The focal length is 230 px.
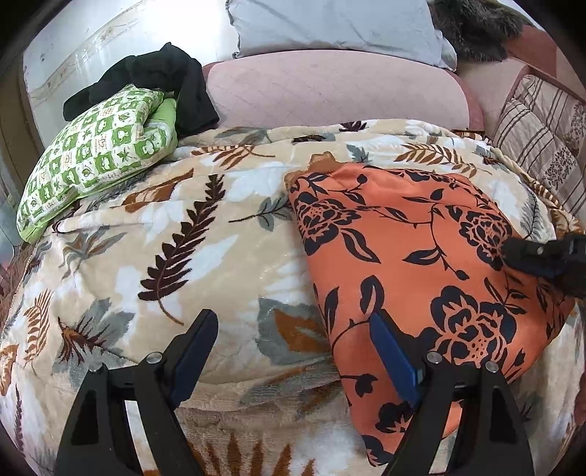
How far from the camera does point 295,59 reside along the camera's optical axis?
0.356 metres

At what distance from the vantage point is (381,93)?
0.362 meters

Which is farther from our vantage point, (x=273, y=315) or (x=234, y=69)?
(x=234, y=69)

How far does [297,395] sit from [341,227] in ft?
0.422

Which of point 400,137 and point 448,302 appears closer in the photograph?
point 448,302

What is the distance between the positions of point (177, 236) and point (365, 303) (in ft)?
0.744

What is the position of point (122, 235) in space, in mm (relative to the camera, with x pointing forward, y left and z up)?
(263, 251, 25)

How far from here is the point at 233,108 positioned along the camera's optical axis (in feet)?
1.244

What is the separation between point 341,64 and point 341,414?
1.860ft

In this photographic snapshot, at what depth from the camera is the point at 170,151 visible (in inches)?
14.76

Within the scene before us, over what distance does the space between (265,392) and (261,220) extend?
0.182 m

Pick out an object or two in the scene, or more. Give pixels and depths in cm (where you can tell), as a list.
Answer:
- pink bolster (329,87): 36.2 cm
- leaf-print blanket (190,238): 24.5 cm
- orange floral garment (421,264): 13.6 cm
- grey pillow (337,26)
- black garment (171,84): 36.1 cm
- green checked cushion (91,161)

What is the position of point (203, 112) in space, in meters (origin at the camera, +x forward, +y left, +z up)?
(0.367, 0.181, 0.284)

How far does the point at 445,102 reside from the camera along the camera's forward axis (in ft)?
1.156

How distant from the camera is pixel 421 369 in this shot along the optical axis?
0.210 ft

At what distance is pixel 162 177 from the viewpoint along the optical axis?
1.161ft

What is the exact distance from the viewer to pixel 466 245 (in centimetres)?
14.3

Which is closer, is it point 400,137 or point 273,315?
point 273,315
